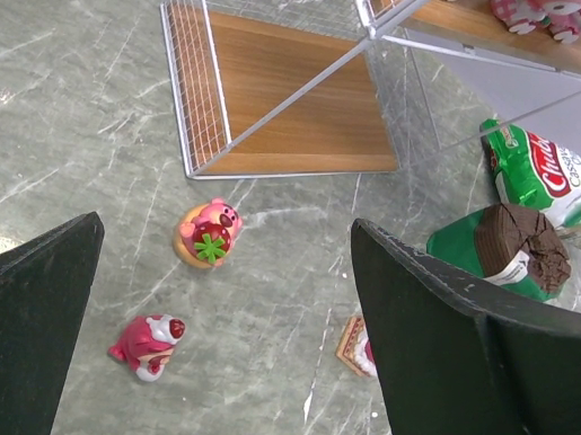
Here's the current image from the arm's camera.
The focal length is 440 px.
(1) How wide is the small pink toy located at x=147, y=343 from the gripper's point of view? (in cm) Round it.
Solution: 4 centimeters
